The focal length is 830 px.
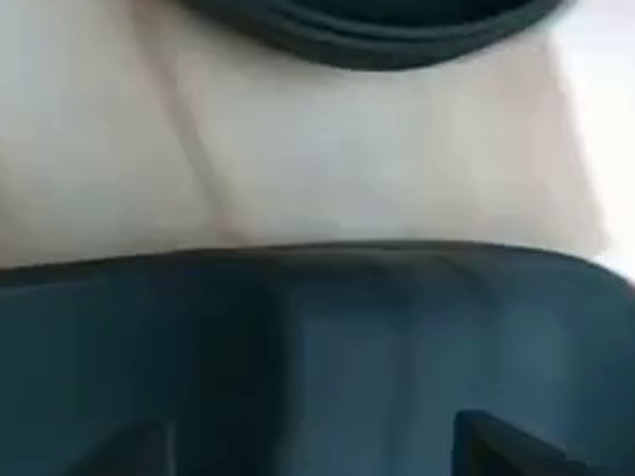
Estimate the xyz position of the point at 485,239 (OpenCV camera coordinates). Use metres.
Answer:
(0.041, 0.001, 0.210)

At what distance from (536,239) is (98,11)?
0.12 meters

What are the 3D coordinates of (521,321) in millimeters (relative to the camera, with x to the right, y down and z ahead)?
(39, 16, 166)

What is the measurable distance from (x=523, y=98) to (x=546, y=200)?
2.6cm

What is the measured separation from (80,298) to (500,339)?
0.260 ft

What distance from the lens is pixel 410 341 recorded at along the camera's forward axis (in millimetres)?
153

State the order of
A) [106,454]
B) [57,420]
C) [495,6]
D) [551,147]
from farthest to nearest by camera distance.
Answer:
[551,147], [495,6], [57,420], [106,454]

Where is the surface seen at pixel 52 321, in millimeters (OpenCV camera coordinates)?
(-47, 15, 143)

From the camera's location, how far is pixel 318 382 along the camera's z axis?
0.471 ft

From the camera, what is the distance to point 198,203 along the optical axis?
6.99 inches

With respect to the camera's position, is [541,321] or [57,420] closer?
[57,420]

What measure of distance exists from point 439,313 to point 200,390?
4.6 cm

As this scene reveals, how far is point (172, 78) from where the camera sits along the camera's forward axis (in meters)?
0.17

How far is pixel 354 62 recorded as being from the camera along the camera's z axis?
167mm

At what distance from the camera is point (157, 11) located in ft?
0.56

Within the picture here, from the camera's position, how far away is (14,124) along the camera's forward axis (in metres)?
0.16

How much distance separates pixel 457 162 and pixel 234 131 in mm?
57

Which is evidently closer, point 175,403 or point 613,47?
point 175,403

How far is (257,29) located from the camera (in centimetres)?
16.0

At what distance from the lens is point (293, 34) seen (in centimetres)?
15.8

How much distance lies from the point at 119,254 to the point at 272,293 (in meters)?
0.04

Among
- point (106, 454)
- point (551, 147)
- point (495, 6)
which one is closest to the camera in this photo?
point (106, 454)

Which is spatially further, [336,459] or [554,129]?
[554,129]
